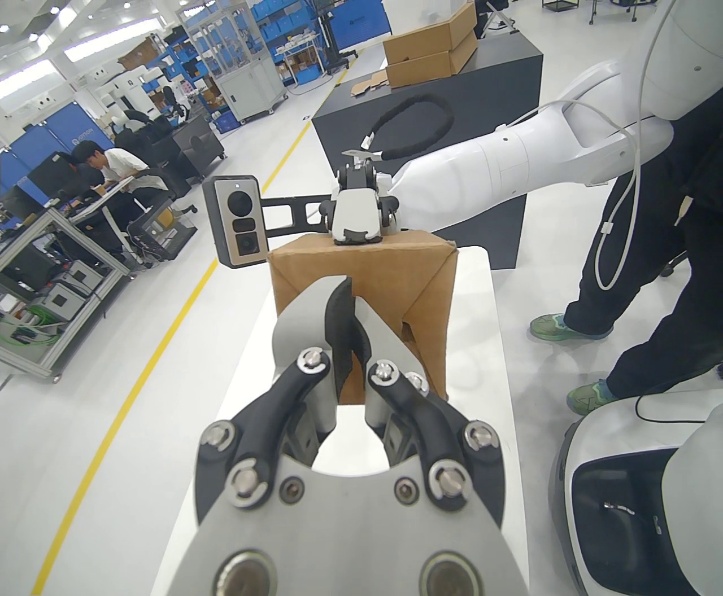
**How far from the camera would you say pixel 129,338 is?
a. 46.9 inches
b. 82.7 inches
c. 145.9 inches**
b

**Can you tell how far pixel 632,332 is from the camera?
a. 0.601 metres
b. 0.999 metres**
b

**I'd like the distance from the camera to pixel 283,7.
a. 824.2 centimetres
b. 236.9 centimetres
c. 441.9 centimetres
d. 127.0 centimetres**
c

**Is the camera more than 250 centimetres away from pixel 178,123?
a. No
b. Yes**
b

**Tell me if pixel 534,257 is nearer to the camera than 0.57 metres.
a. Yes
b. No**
b

